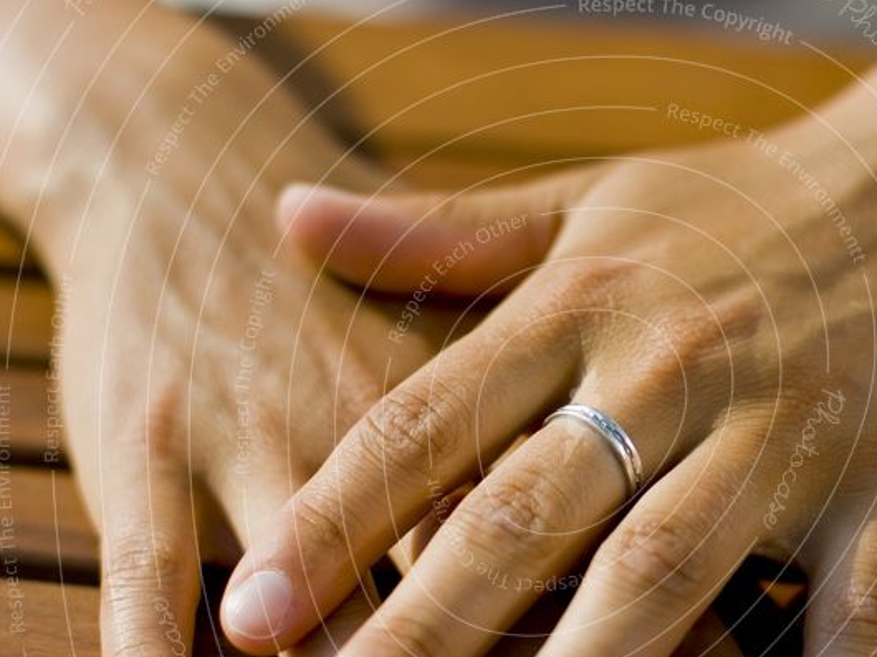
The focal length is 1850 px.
(1) Tell me the distance between the spot at pixel (129,485) and the spot at pixel (733,450).
A. 12 centimetres B. 20 centimetres
Solution: A.
(2) How much greater is the camera distance to the spot at pixel (126,47) than to the silver ring at (609,439)?
A. 11 centimetres B. 5 centimetres C. 3 centimetres D. 22 centimetres
Solution: A.
(3) Tell me the distance between the camera and the spot at pixel (129,485).
A. 22 centimetres B. 37 centimetres C. 60 centimetres
Solution: B.
(4) Give me the depth of the spot at pixel (733,450).
A. 36 centimetres B. 66 centimetres
Solution: A.
(5) From this vantage point, how far off is the spot at pixel (325,167)?
A. 82 centimetres B. 25 centimetres C. 148 centimetres D. 45 centimetres
Solution: D.
